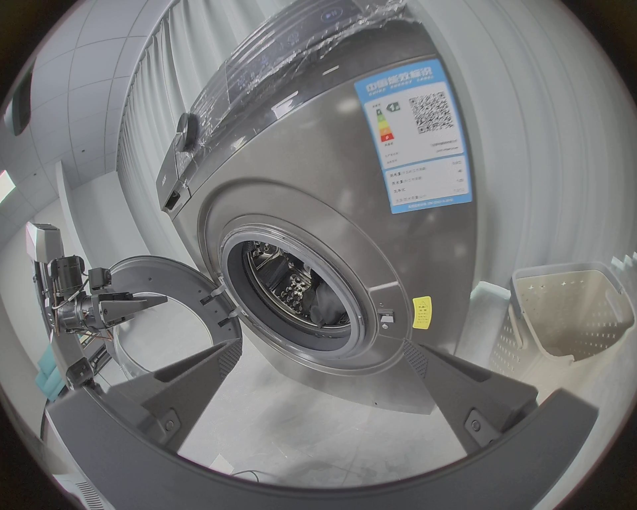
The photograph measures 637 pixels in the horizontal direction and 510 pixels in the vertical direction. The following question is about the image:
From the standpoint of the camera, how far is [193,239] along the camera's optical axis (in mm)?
349

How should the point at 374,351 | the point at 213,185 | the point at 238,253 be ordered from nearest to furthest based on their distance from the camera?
the point at 213,185 → the point at 374,351 → the point at 238,253

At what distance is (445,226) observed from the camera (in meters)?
0.12

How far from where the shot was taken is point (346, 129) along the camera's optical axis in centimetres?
11.6

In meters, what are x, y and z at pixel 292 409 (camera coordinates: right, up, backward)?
(-0.097, -0.564, -0.494)

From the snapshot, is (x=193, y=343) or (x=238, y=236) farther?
(x=193, y=343)

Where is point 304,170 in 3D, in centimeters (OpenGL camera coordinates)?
(-1.3, 7.9, -15.1)

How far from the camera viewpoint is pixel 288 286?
649 mm

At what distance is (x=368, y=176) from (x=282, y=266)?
52.7 centimetres

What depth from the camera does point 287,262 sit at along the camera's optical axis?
650 millimetres

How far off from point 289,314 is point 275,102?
1.510ft

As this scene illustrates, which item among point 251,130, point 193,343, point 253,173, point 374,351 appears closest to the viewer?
point 251,130

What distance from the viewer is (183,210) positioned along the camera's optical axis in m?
0.30

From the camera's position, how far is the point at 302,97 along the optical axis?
0.366ft

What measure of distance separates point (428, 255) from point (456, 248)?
26 mm

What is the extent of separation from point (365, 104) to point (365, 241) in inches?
4.67

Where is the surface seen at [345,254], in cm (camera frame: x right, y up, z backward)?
(3.0, 0.0, -19.0)

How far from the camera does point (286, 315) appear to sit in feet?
1.51

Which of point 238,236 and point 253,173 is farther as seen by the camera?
point 238,236

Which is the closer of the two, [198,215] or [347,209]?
[347,209]

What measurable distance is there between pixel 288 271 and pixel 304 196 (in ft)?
1.75

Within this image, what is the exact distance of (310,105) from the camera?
115mm

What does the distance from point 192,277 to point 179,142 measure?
0.29m
